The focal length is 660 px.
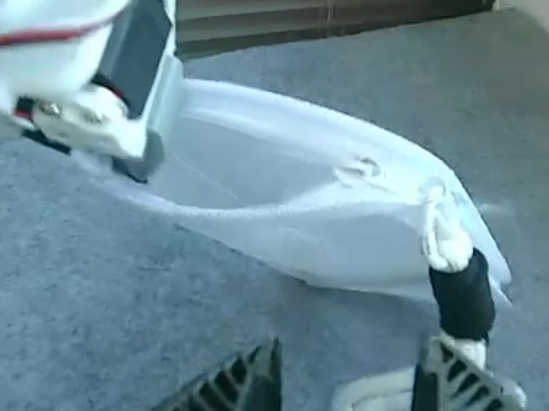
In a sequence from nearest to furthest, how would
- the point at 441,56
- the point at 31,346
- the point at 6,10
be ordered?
the point at 6,10 → the point at 31,346 → the point at 441,56

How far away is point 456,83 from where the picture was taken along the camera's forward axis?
58.5cm

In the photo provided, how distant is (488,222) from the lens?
1.420 ft

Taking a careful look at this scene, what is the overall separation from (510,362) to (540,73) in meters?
0.354

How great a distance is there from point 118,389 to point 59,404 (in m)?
0.028

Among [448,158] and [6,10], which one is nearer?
[6,10]

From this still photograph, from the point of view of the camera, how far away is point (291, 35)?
709mm

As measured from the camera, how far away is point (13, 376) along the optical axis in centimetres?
34.3

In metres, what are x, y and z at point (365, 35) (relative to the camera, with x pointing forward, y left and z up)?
(0.665, -0.092, 0.171)

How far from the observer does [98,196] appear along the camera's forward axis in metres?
0.461

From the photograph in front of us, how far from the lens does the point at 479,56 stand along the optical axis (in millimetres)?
628

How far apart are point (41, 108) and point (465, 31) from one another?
596mm

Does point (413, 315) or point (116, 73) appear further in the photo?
point (413, 315)

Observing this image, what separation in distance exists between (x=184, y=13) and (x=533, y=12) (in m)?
0.356

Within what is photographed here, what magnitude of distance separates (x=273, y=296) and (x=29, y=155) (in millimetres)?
232

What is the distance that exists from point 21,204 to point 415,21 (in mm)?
478

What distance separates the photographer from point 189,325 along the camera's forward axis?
36.5 cm

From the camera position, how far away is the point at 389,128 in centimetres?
52.6

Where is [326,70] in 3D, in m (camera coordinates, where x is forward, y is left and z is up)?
(0.606, -0.048, 0.124)

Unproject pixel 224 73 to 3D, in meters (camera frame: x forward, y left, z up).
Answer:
(0.601, 0.045, 0.118)

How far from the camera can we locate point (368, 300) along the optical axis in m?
0.377

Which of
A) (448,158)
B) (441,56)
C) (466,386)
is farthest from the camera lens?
(441,56)

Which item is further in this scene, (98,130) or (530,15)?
(530,15)
